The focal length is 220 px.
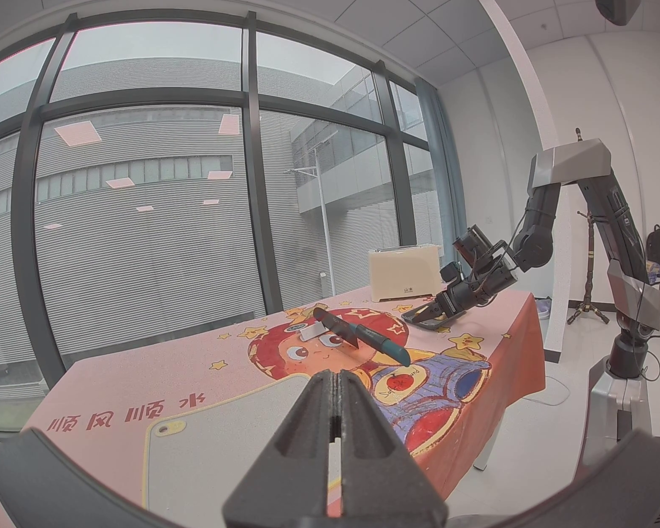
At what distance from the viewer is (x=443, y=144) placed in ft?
7.151

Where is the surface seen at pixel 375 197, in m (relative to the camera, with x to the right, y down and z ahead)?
(0.408, -0.600, 1.921)

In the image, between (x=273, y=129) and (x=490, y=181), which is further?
(x=490, y=181)

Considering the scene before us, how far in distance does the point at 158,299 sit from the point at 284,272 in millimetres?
791

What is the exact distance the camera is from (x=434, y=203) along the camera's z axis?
2380mm

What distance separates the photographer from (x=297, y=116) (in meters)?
1.466

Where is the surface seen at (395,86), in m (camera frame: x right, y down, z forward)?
(0.772, -2.069, 2.090)

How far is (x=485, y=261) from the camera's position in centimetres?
35.8

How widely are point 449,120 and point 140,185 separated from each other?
10.495 feet

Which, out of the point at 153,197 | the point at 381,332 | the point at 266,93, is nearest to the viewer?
the point at 381,332

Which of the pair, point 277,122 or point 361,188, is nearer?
point 277,122

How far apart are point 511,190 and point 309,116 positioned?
2.171 metres

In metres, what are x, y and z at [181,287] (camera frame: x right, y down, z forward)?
(-0.860, 0.136, 1.126)

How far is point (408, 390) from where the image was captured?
0.926 feet

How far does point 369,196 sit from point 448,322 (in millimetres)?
1579

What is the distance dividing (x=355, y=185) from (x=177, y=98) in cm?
144.0

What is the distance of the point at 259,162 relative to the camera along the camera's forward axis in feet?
4.146

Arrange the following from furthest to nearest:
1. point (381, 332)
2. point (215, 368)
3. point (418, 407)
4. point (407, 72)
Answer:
point (407, 72), point (381, 332), point (215, 368), point (418, 407)

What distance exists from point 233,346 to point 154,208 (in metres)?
1.065

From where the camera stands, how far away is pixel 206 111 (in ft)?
3.718

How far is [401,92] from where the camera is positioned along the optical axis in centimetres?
215.0

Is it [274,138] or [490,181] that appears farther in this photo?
[490,181]

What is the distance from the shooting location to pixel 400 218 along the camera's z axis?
2.105m
